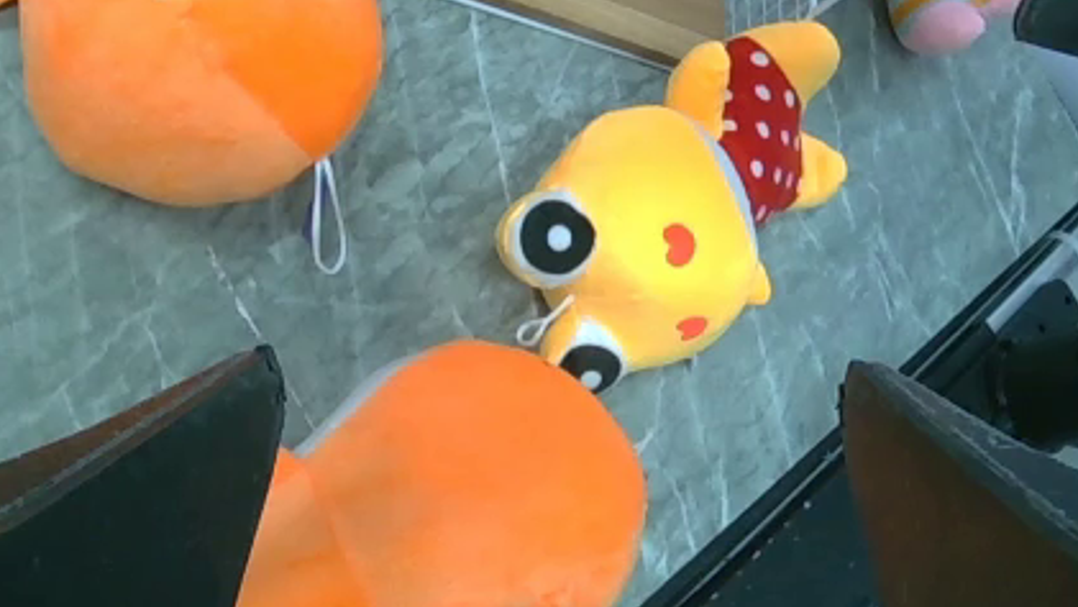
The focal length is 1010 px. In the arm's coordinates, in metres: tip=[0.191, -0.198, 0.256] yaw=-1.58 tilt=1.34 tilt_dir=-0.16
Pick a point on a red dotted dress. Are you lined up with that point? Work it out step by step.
Red dotted dress: pixel (764, 106)
Where the gripper would land if it went straight down: (202, 553)
Error right in the picture ≈ 0.199 m
Error up in the picture ≈ 0.207 m
Picture right, in the arm's axes = (cos(yaw), sin(yaw)) = (cos(-1.58), sin(-1.58)) = (-0.009, -1.000)
Picture up, in the arm's axes = (-sin(yaw), cos(yaw)) = (1.000, -0.009)
Move = error right × picture right + error up × picture up = 0.199 × (-0.009, -1.000) + 0.207 × (1.000, -0.009) = (0.205, -0.201) m
Goal = tip + move = (0.191, -0.198) + (0.205, -0.201) = (0.396, -0.399) m
Length of the move = √(0.205² + (-0.201)²) = 0.287 m
Lined up (within 0.02 m)? 0.287 ≥ 0.02, so no
